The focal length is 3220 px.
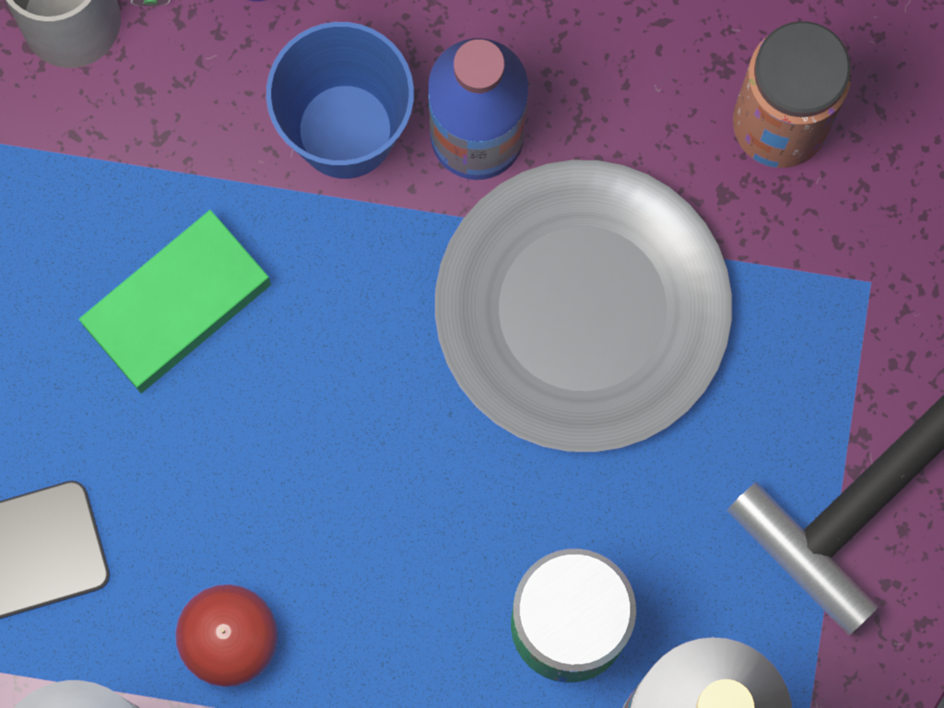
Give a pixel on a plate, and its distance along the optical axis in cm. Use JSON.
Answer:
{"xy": [583, 305], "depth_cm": 207.9}

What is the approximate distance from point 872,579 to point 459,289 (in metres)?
0.322

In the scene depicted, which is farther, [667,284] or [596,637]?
[667,284]

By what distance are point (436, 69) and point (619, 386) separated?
0.808 ft

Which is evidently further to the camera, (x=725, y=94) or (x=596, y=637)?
(x=725, y=94)

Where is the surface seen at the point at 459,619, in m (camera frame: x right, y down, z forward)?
(-0.008, 0.168, 2.049)

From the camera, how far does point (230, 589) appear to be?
200.6 centimetres

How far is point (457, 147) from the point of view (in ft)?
6.619

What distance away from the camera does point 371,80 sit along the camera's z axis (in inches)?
81.97

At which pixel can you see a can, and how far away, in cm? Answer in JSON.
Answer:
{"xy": [572, 615], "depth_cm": 193.9}

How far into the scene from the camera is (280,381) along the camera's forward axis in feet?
6.804

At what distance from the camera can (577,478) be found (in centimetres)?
206.4

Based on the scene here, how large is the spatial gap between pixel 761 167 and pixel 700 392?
0.158 meters

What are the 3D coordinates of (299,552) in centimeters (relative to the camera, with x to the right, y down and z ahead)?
(-11.0, 12.7, 205.5)

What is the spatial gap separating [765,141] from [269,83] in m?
0.315

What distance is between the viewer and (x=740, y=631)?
204.8 cm

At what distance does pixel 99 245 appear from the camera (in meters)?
2.089

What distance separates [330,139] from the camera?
6.881ft

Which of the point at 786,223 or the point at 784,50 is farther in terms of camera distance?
the point at 786,223
